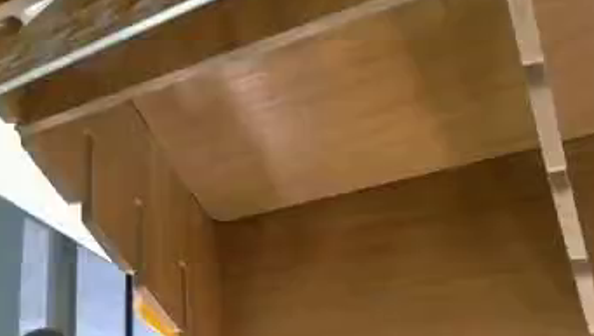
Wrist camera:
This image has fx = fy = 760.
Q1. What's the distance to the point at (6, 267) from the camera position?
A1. Maybe 47.0 inches.

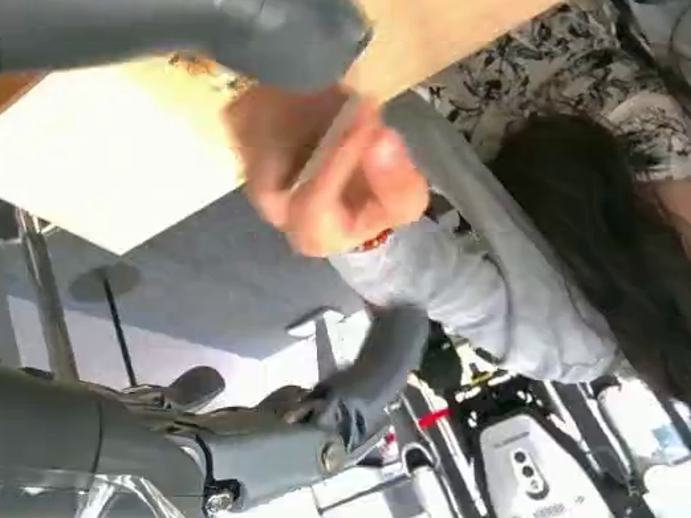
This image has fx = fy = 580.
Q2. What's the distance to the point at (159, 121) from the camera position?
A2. Maybe 19.5 inches.

